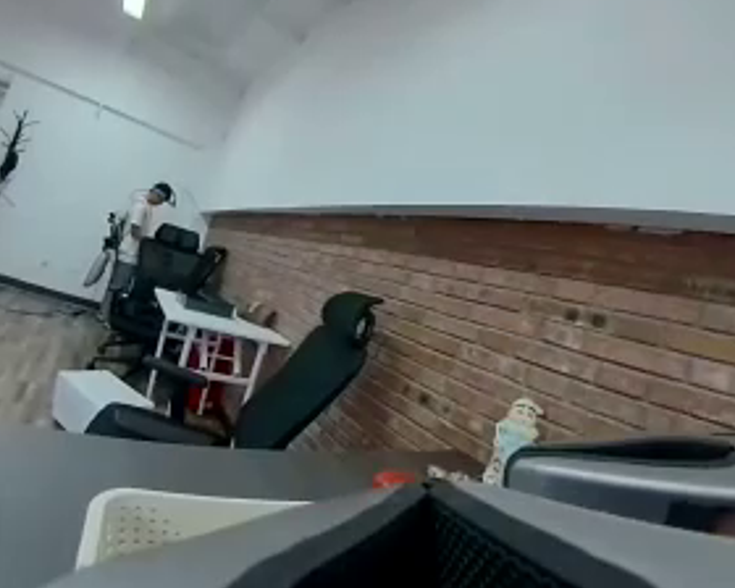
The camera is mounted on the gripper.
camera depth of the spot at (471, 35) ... 4.3 ft
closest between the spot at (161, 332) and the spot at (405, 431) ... The spot at (405, 431)
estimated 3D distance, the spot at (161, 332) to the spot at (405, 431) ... 5.9 ft
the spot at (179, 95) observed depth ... 13.9 ft
